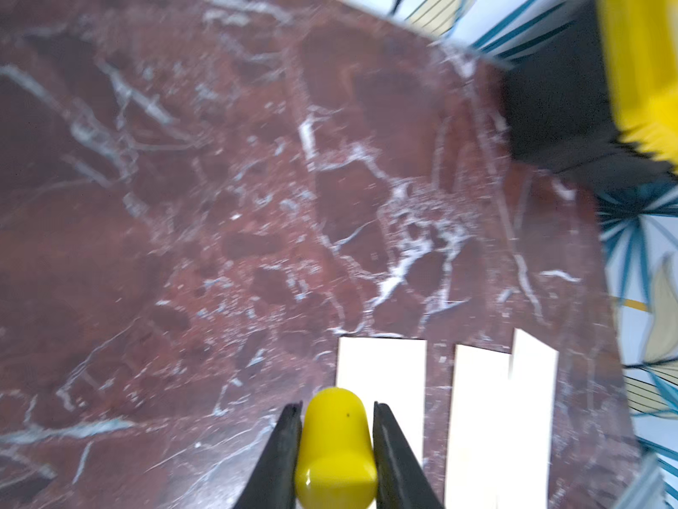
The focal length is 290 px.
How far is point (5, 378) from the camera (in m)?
0.167
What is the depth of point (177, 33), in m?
0.236
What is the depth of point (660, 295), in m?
0.568
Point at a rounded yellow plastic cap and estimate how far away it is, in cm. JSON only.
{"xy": [334, 478], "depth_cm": 7.0}
